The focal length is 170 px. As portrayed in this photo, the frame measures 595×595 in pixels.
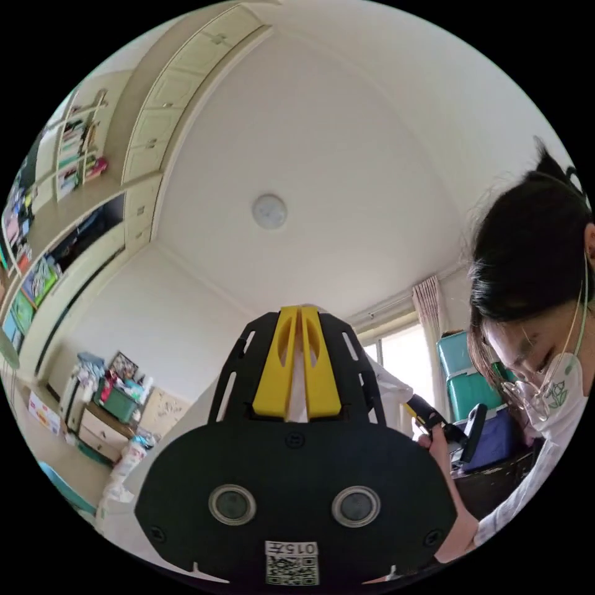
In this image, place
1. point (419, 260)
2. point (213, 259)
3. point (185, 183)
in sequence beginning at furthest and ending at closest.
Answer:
point (213, 259) > point (419, 260) > point (185, 183)

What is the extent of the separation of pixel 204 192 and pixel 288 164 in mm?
1299

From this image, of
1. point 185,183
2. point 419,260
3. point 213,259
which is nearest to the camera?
point 185,183

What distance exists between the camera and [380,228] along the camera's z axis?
2153 millimetres

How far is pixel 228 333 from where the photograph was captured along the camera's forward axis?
3.204m

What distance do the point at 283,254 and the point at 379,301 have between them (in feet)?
6.388

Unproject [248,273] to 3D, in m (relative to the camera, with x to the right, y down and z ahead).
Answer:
(-0.908, -0.526, 3.011)

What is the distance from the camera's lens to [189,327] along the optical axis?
266.3cm

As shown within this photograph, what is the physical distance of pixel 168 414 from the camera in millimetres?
1696

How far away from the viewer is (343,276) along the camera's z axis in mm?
2803

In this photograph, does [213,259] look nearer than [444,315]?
No

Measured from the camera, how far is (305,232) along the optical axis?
235.8 cm

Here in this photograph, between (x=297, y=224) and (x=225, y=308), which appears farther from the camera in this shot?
(x=225, y=308)

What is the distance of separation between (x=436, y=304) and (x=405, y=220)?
149.8cm

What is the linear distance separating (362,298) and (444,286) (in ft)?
5.213

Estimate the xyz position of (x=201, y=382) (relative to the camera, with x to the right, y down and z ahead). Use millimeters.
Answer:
(-1550, 1247, 2341)

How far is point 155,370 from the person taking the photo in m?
1.893

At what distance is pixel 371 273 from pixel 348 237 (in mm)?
763

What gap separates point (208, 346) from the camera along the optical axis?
2.770 m

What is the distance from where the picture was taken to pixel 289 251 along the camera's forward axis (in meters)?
2.609

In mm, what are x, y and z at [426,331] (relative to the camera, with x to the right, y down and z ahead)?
(2063, 456, 2371)

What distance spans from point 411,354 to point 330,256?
2220 millimetres

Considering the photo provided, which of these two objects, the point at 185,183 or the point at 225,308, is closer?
the point at 185,183
